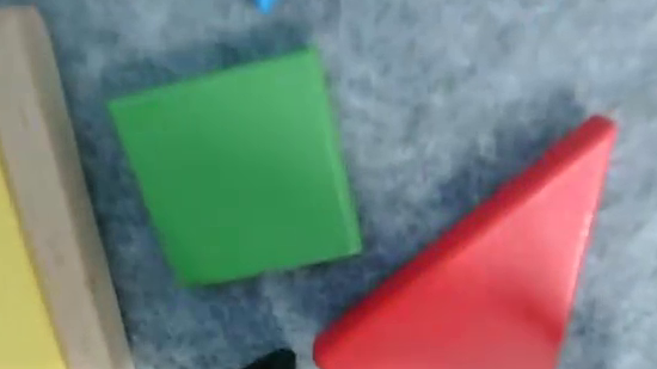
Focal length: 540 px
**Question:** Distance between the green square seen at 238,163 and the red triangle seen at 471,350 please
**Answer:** 2.2 in

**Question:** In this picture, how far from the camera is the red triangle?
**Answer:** 4.2 in

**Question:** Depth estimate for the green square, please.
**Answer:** 3.5 in

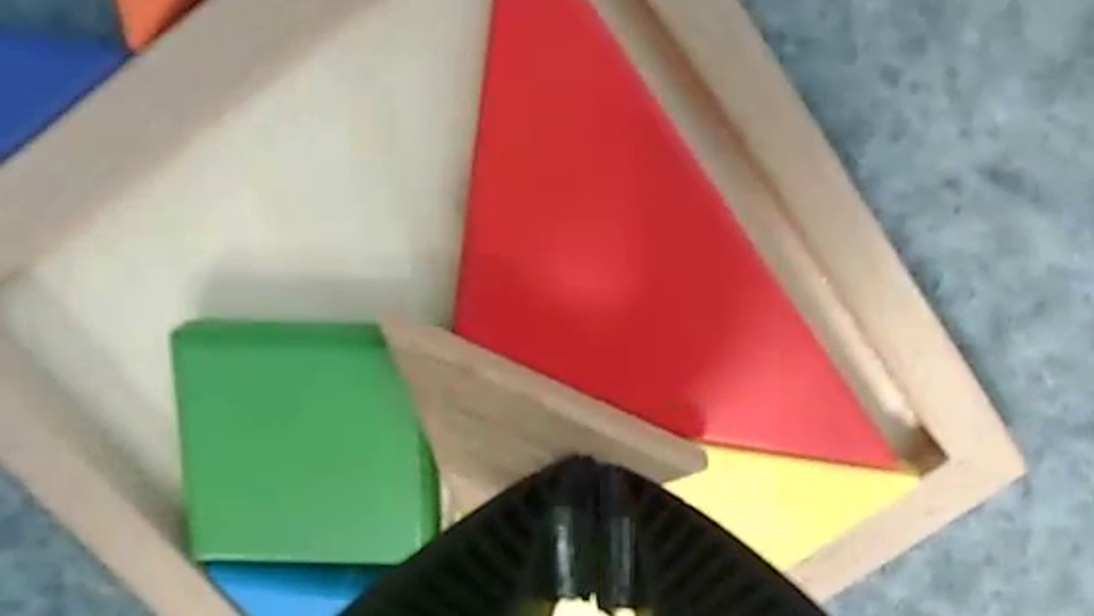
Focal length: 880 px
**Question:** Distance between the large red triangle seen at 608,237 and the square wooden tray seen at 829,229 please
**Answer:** 1.2 in

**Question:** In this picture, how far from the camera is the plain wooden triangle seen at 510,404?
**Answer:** 4.9 in

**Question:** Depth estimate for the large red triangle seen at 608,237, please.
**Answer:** 4.8 in

